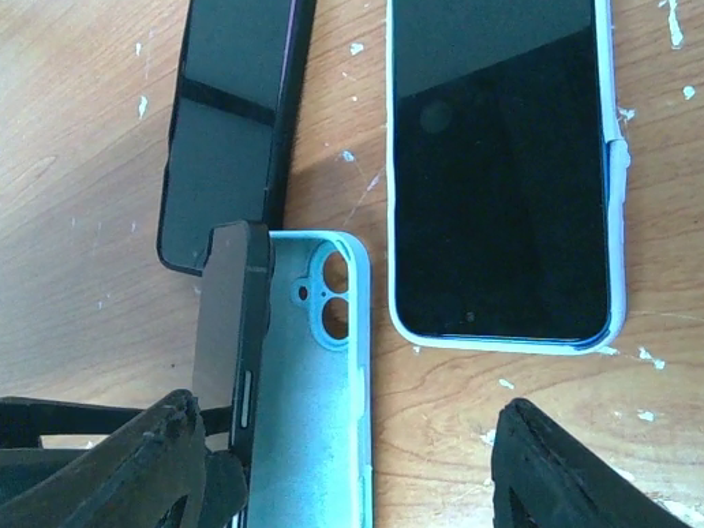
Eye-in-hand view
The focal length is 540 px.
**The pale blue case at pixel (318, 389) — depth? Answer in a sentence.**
Looking through the camera, the pale blue case at pixel (318, 389) is about 21.8 cm away.

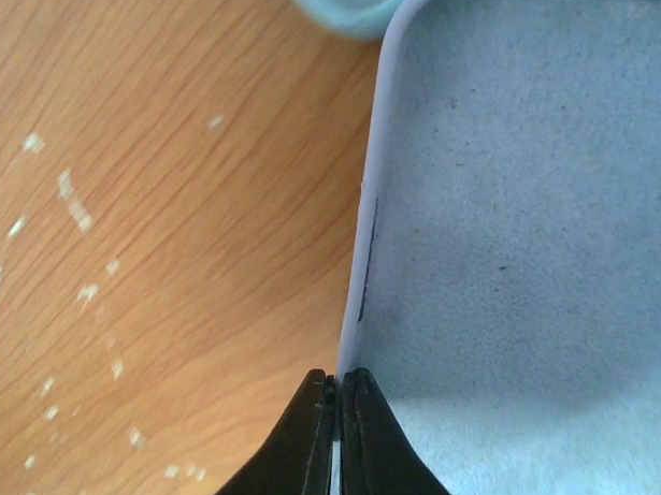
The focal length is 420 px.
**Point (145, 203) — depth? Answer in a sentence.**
Looking through the camera, point (145, 203) is about 12.5 cm away.

